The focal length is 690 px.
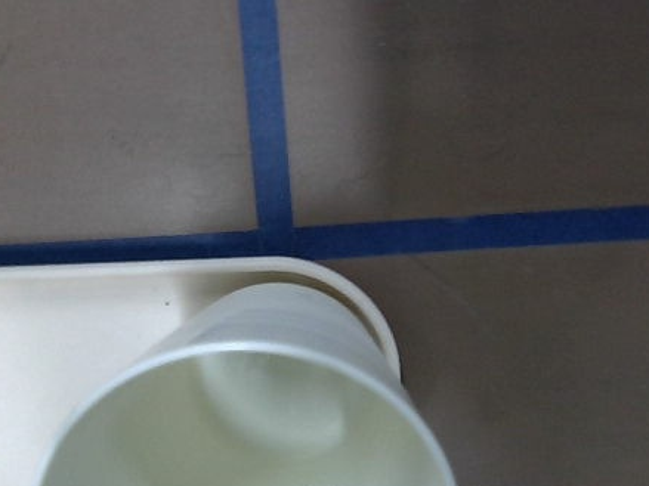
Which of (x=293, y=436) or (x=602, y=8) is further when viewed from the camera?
(x=293, y=436)

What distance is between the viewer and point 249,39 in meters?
0.186

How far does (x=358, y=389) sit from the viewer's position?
203mm

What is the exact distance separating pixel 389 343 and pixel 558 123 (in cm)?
7.7

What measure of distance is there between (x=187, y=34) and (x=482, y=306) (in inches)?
4.38

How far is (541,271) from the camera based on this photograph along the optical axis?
0.648ft

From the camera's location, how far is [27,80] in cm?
18.9

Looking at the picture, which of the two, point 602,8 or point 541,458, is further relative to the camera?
point 541,458

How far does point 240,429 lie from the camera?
20.7 centimetres

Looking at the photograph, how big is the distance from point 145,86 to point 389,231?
0.077m

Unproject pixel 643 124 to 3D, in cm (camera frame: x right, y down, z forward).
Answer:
(8.9, -3.3, 18.9)

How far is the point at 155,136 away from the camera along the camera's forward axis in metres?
0.192

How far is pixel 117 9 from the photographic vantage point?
185 millimetres

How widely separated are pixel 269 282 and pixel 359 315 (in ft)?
0.089

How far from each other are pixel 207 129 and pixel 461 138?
0.229 ft

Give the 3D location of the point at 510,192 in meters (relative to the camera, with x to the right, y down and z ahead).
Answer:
(0.053, -0.014, 0.193)

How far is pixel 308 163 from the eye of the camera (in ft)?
0.632

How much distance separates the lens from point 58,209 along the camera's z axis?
196 mm

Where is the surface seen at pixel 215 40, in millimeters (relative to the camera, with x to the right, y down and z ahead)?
(-29, -53, 187)

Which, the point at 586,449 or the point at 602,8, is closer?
the point at 602,8

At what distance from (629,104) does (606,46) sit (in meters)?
0.017
